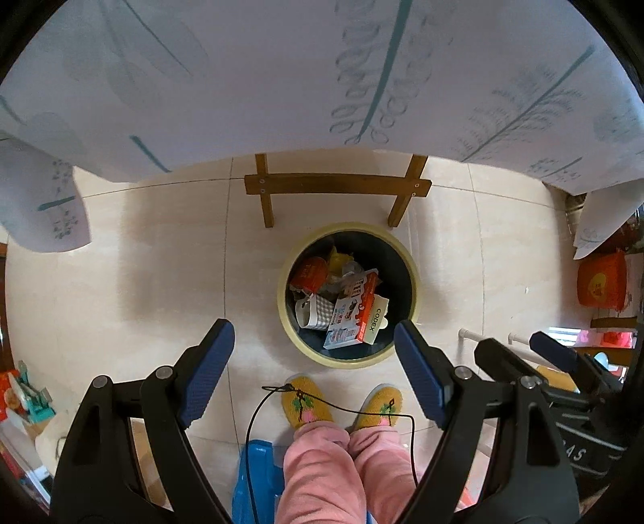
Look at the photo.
In this picture, how far from the camera is the point at (244, 460)?
A. 0.559 meters
B. 0.268 meters
Answer: A
How much distance separates the camera from the point at (131, 329)?
A. 0.640 meters
B. 0.328 meters
C. 2.443 meters
D. 1.250 meters
Answer: A
Say how far the point at (435, 271) is from the point at (376, 317).
A. 0.176 meters
B. 0.264 meters
C. 0.397 meters
D. 0.595 meters
Answer: C
Depth check: which is nearer the camera, the point at (376, 317) or the point at (517, 225)?
A. the point at (517, 225)
B. the point at (376, 317)
Answer: B
Estimate depth: the point at (435, 271).
A. 0.331 meters
B. 0.491 meters
C. 1.080 meters
D. 0.728 meters
Answer: D
Which is the more distant of the point at (210, 248) and the point at (364, 299)?
A. the point at (210, 248)
B. the point at (364, 299)
Answer: A
